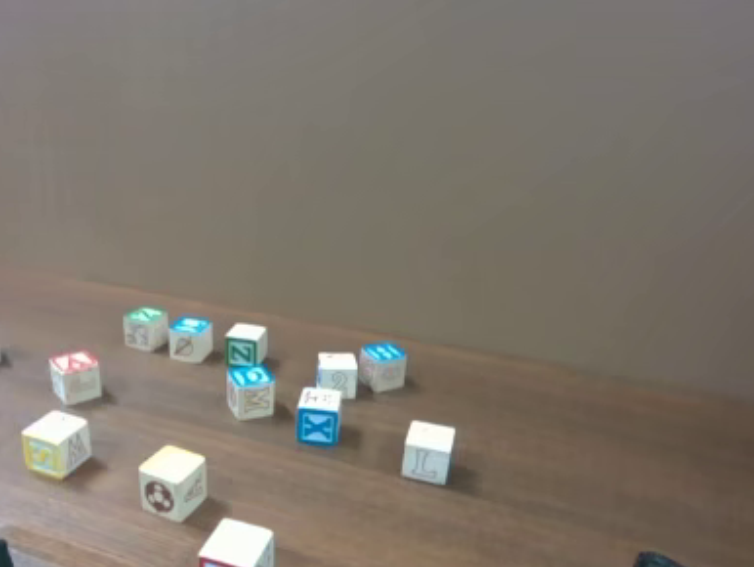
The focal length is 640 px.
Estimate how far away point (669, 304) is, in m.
0.553
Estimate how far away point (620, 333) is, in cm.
57.7
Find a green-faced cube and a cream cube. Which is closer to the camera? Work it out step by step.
Green-faced cube: pixel (145, 323), depth ≈ 58.7 cm
Cream cube: pixel (172, 470), depth ≈ 37.7 cm
Depths: 37.7 < 58.7
Answer: cream cube
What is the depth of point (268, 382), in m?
0.487
